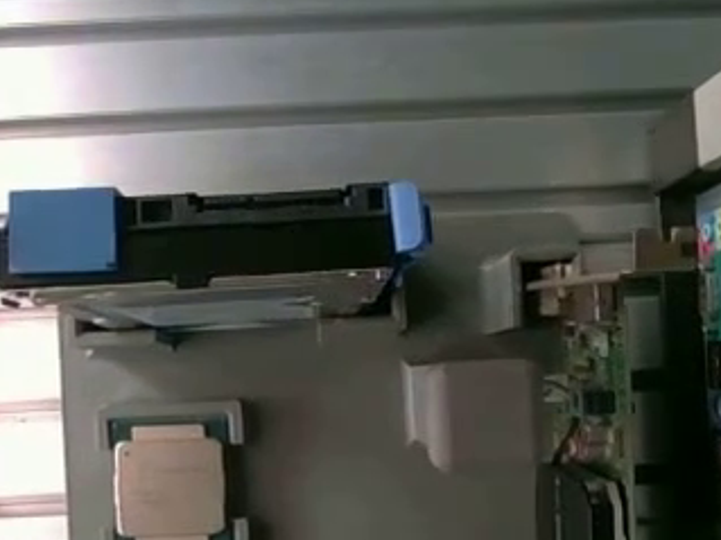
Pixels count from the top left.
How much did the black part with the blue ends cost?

I can't tell its price from the photo.

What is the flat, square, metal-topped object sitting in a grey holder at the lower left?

It looks like a computer processor (CPU).

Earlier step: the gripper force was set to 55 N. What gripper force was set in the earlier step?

The gripper force was set to 55 N.

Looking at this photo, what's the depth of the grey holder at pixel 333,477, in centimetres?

36.0 cm

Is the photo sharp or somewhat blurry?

Somewhat blurry

